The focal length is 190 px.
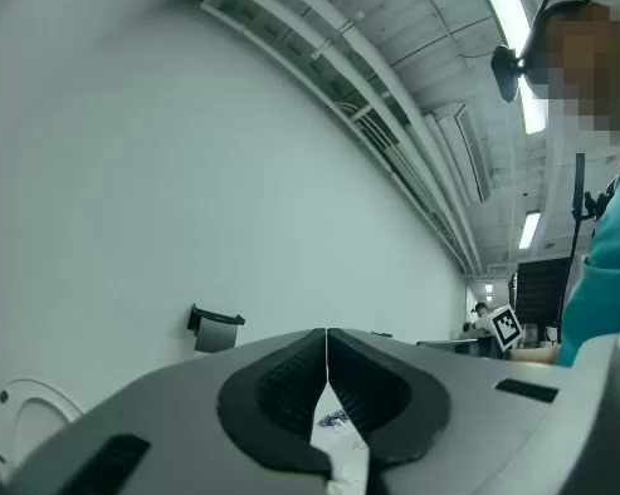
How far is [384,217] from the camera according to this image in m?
1.518

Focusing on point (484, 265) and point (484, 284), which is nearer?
point (484, 265)

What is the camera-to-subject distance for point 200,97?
665 millimetres

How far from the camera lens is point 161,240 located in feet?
1.891

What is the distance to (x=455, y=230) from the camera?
6.829ft

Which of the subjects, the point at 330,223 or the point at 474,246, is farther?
the point at 474,246

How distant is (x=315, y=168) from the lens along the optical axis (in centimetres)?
107.9

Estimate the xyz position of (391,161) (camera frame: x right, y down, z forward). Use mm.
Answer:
(748, -797, 1557)

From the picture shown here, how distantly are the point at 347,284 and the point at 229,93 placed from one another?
4.107 feet

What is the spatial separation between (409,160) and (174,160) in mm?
1716

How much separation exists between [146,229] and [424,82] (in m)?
1.913

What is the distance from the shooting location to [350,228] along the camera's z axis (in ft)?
4.001

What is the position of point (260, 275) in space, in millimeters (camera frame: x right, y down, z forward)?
(-212, 123, 810)

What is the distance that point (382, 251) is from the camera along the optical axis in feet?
4.732

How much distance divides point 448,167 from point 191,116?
1920 millimetres

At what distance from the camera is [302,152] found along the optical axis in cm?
102.8

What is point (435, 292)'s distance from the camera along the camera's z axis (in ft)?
7.297

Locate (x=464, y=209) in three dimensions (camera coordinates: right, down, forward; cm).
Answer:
(178.9, -43.5, 178.0)

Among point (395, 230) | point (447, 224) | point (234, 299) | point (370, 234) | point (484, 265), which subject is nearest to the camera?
point (234, 299)

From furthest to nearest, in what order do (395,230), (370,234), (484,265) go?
1. (484,265)
2. (395,230)
3. (370,234)

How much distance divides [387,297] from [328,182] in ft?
3.264

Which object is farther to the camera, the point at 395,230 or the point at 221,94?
the point at 395,230

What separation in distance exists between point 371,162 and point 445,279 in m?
2.360
